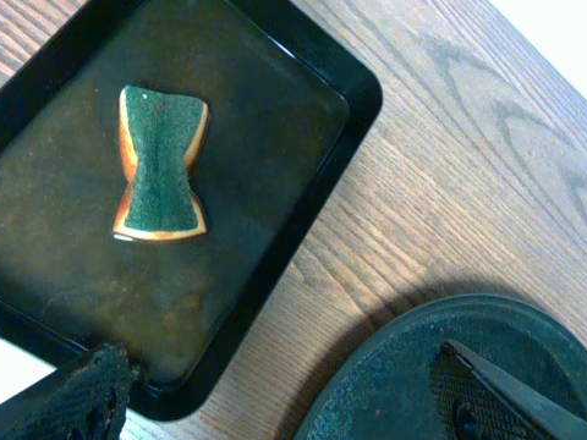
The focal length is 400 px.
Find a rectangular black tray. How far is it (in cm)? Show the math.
Position in the image: (1, 248)
Edge pixels: (3, 88), (289, 259)
Apparent size = sqrt((289 - 3)^2 + (259 - 88)^2) = 333 px
Real size: about 19.2 cm
Distance from the camera = focal length * real size / apparent size = 400 * 19.2 / 333 = 23.1 cm
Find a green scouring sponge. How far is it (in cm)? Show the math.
Position in the image: (164, 117)
Edge pixels: (159, 240), (165, 94)
Apparent size = sqrt((165 - 159)^2 + (240 - 94)^2) = 146 px
Real size: about 9.0 cm
Distance from the camera = focal length * real size / apparent size = 400 * 9.0 / 146 = 24.7 cm
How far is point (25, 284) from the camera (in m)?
0.23
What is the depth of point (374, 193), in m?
0.33
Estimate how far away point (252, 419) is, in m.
0.27
